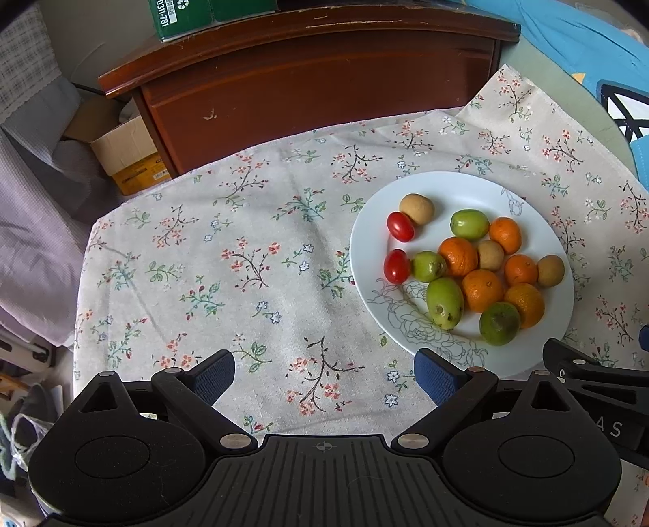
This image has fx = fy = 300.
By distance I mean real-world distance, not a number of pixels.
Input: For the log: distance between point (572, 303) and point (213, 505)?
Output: Roughly 11.0 in.
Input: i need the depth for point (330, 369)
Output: Roughly 8.1 in.
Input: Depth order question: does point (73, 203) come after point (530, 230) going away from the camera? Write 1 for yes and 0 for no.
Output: 1
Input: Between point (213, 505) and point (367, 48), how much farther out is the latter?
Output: Roughly 8.6 in.
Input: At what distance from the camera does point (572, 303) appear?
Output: Roughly 7.7 in.
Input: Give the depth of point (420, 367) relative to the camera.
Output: Roughly 5.2 in.
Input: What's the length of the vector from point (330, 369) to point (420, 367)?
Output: Roughly 3.4 in.
